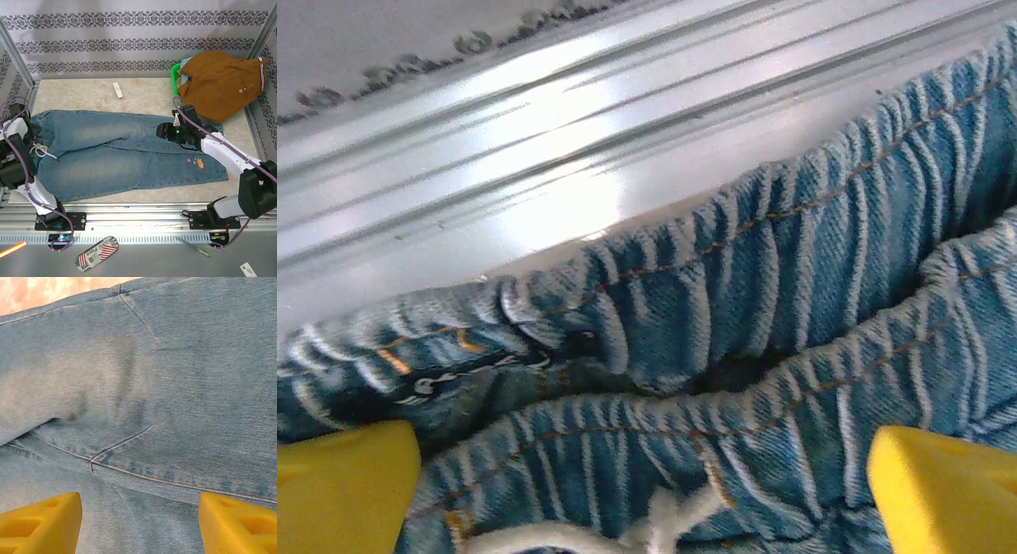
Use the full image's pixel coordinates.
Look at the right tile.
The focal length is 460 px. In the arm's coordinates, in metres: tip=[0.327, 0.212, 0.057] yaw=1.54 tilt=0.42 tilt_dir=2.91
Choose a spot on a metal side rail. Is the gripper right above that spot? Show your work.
Metal side rail: pixel (567, 139)
Spot straight below the gripper: (639, 427)
Gap right in the image ≈ -0.020 m
Gap up in the image ≈ 0.078 m
Image right, in the arm's axes = (cos(yaw), sin(yaw)) = (cos(1.54), sin(1.54)) = (0.031, 1.000)
Image up, in the arm's axes = (-sin(yaw), cos(yaw)) = (-1.000, 0.031)
Move = gap right * image right + gap up * image up = -0.020 * (0.031, 1.000) + 0.078 * (-1.000, 0.031) = (-0.079, -0.018) m
New position = tip + move = (0.327, 0.212) + (-0.079, -0.018) = (0.248, 0.194) m
Length of the move = sqrt((-0.079)^2 + (-0.018)^2) = 0.081 m
Lined up (within 0.02 m)? 0.081 >= 0.02, so no
